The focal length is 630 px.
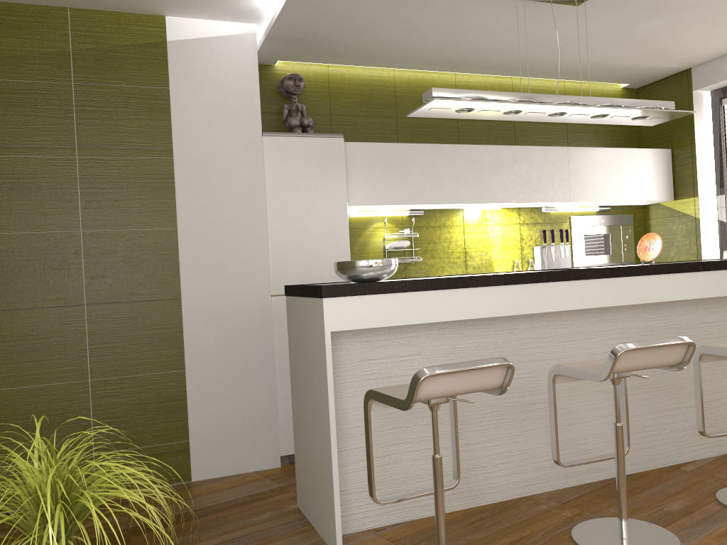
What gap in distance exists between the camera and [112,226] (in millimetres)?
3584

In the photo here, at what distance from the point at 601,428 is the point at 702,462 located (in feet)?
2.32

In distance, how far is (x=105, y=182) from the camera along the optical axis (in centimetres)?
358

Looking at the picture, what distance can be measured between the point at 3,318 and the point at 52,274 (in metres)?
0.33

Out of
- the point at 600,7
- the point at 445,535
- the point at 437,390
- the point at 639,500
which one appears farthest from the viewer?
the point at 600,7

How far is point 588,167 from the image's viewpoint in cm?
495

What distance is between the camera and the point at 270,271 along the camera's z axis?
3907mm

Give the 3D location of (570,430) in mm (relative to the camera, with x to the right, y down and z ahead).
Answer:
(1082, 826, 3291)

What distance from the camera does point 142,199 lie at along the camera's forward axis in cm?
364

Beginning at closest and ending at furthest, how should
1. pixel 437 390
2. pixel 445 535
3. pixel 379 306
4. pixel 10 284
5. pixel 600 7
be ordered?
pixel 437 390, pixel 445 535, pixel 379 306, pixel 10 284, pixel 600 7

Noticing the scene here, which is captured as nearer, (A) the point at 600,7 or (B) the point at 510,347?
(B) the point at 510,347

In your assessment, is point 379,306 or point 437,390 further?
point 379,306

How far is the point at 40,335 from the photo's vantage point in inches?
136

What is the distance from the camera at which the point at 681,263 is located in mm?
3308

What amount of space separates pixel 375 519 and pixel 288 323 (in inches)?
40.4

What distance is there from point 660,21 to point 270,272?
294cm

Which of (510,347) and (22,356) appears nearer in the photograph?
(510,347)

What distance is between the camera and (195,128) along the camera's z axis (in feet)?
12.3

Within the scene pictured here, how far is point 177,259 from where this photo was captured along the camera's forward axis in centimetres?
371

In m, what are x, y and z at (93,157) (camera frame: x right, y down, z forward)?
(-1.53, -0.65, 3.55)

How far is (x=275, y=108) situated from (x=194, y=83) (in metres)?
0.76

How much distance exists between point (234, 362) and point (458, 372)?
2.03 meters

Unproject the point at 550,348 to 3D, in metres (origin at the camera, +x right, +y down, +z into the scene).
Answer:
(0.97, 0.39, 3.26)
